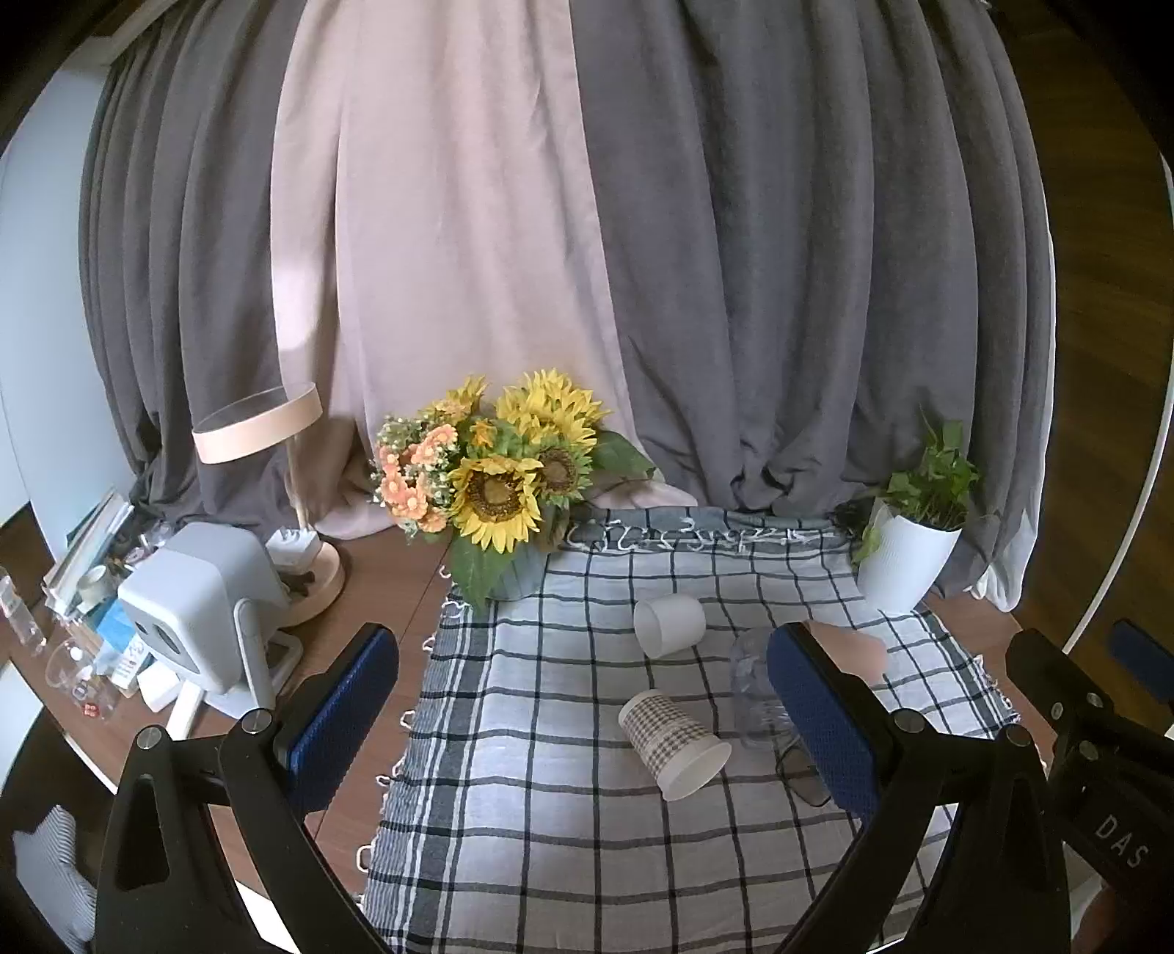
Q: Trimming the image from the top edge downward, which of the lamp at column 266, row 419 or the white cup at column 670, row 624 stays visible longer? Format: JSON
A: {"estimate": "the white cup"}
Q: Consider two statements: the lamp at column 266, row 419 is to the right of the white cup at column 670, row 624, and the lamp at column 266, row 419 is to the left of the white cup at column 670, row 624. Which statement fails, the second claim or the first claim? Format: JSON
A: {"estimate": "the first claim"}
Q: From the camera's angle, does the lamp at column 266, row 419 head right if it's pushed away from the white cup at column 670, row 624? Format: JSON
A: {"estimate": "no"}
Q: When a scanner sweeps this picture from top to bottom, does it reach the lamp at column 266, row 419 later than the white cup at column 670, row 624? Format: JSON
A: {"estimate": "no"}
